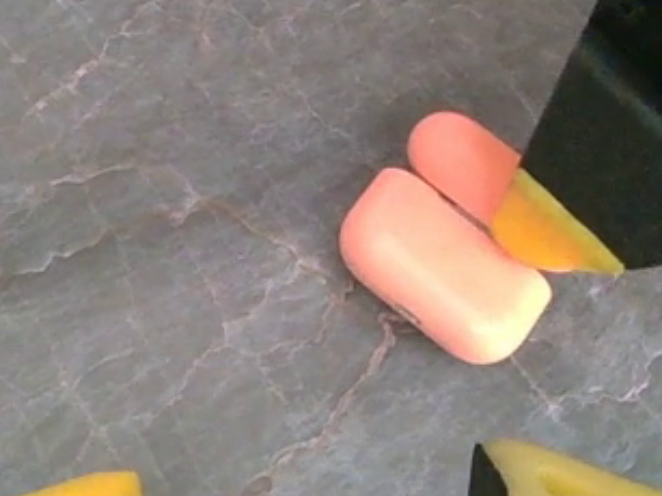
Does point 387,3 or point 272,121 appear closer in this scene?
point 272,121

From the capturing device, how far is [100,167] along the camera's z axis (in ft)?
0.80

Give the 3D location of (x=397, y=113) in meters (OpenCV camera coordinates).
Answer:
(0.021, -0.043, 0.269)

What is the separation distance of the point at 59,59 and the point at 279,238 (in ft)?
0.28

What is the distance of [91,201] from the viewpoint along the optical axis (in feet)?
0.79

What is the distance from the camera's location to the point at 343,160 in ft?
0.85

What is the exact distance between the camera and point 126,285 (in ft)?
0.77

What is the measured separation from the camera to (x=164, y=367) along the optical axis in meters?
0.23

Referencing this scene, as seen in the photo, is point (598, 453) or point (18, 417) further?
point (598, 453)

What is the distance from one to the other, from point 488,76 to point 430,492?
133 millimetres

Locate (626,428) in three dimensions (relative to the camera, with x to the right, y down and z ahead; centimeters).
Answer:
(8.5, 5.1, 25.3)

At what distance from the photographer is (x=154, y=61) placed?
25.7cm

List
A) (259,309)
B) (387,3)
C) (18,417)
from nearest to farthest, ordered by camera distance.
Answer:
(18,417) → (259,309) → (387,3)

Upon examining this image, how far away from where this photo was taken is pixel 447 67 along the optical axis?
278 millimetres

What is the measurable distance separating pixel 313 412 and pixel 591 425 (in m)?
0.08

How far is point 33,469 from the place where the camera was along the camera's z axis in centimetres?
21.7

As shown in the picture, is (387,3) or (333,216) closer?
(333,216)

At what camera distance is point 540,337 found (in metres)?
0.26

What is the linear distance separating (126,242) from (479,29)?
139 mm

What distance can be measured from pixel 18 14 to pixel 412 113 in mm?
127

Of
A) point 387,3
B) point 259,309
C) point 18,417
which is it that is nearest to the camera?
point 18,417

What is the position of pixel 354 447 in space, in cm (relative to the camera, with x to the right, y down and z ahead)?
(0.6, 5.4, 23.5)
